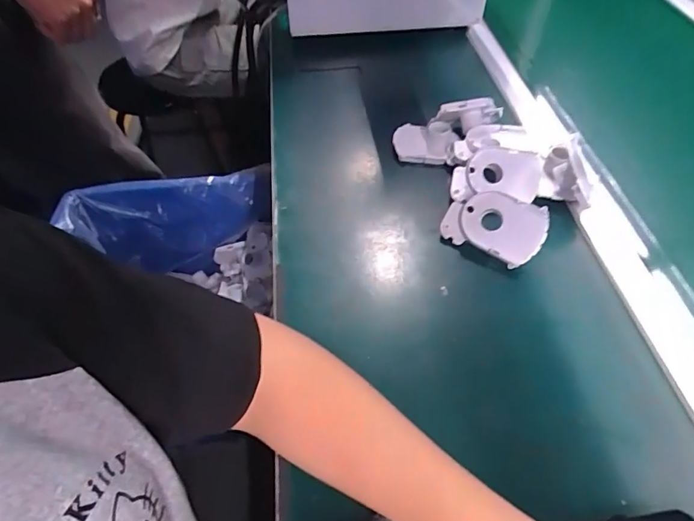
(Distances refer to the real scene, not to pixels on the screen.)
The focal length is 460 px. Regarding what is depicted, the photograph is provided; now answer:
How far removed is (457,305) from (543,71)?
3.484ft

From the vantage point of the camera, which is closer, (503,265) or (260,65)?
(503,265)

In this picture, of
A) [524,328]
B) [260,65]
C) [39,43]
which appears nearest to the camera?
[524,328]

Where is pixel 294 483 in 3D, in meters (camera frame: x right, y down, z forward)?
(-0.039, 0.169, 0.348)

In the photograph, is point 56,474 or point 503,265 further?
point 503,265

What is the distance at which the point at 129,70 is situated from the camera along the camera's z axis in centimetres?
108.9

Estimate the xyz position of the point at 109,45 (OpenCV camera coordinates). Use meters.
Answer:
(-0.541, -0.490, 1.045)

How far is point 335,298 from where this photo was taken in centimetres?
46.9

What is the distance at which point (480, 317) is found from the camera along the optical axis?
17.95 inches

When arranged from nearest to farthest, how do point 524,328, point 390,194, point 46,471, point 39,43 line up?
point 46,471 → point 524,328 → point 390,194 → point 39,43

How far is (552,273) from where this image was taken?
1.594 feet

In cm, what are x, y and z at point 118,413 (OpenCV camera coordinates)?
(-12.3, 8.2, 24.6)

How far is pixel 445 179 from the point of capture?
1.875ft

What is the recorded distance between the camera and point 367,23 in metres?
0.770

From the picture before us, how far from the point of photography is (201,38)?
1033mm

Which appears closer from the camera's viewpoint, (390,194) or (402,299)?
(402,299)

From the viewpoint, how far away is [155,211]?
79.3cm

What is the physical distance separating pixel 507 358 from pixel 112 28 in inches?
42.11

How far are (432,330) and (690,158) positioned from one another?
110.5 cm

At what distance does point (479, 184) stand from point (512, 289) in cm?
14.1

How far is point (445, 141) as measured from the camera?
1.908 ft

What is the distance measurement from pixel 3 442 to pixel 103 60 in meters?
1.129

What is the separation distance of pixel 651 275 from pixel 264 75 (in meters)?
0.841
